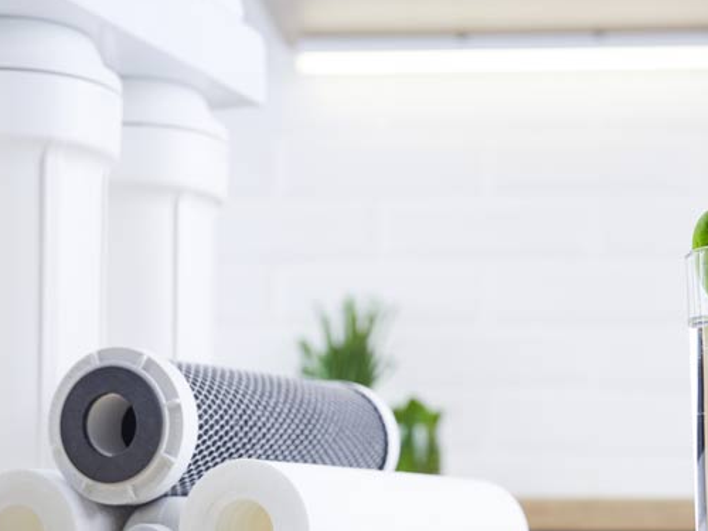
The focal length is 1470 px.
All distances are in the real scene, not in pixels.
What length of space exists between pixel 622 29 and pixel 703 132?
23 cm

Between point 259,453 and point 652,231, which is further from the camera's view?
point 652,231

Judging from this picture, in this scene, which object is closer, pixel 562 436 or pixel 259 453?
pixel 259 453

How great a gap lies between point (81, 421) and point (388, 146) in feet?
5.55

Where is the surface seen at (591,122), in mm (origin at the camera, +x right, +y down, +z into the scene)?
(388, -234, 2395)

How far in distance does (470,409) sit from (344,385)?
1315 millimetres

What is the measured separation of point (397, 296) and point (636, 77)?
532 millimetres

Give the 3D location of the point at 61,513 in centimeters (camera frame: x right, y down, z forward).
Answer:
(-15, 13, 76)

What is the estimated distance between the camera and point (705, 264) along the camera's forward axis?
65 cm

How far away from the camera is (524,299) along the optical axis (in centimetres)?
237

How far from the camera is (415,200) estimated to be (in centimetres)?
241

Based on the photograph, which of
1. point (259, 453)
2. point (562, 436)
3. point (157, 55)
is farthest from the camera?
point (562, 436)

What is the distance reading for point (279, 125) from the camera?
96.5 inches

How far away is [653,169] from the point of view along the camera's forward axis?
2.38 metres

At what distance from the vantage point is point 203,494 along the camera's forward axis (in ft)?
2.34

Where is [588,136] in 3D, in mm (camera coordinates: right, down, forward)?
(383, -211, 2395)

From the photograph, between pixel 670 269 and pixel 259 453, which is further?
pixel 670 269

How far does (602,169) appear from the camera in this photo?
7.83 ft

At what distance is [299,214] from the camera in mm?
2426

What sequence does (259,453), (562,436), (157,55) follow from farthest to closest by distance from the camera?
(562,436), (157,55), (259,453)

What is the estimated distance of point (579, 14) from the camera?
7.12 feet

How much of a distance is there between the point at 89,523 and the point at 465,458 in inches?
64.5

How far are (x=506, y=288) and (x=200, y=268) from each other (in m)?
1.33
